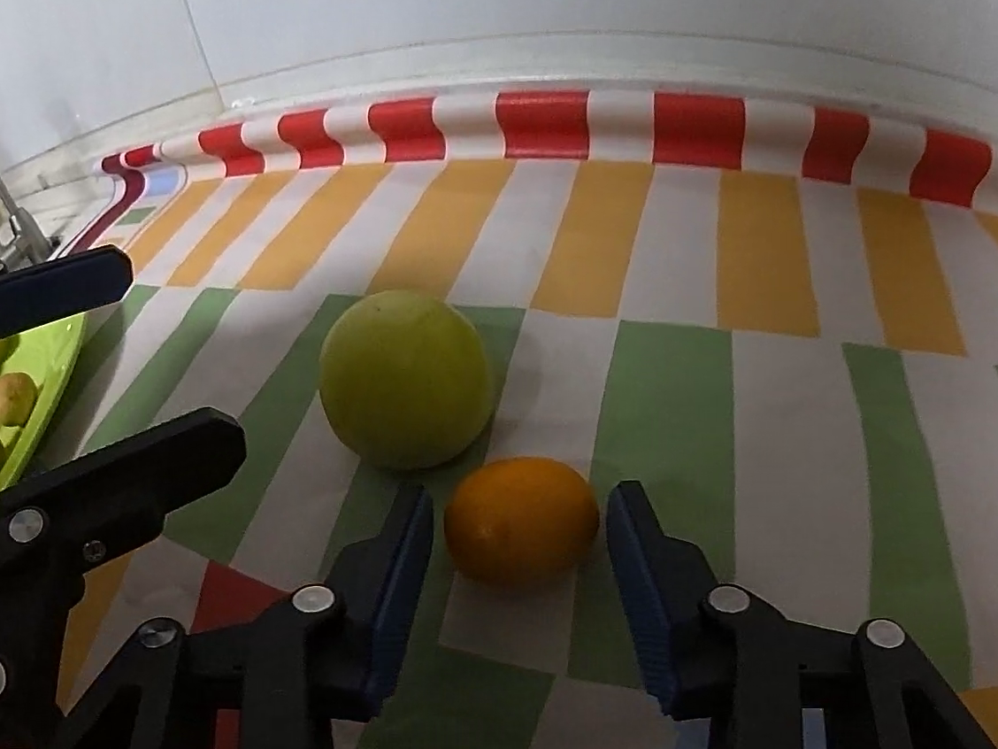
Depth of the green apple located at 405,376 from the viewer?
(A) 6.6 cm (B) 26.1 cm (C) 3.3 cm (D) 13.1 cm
D
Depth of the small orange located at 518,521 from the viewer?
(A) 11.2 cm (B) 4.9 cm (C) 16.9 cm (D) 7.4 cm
A
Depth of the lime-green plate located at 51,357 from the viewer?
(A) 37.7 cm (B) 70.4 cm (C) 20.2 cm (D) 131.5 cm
C
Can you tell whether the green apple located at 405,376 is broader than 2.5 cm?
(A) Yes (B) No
A
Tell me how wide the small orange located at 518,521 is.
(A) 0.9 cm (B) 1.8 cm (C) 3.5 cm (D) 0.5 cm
C
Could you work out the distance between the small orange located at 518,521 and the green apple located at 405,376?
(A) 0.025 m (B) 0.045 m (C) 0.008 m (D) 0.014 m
B
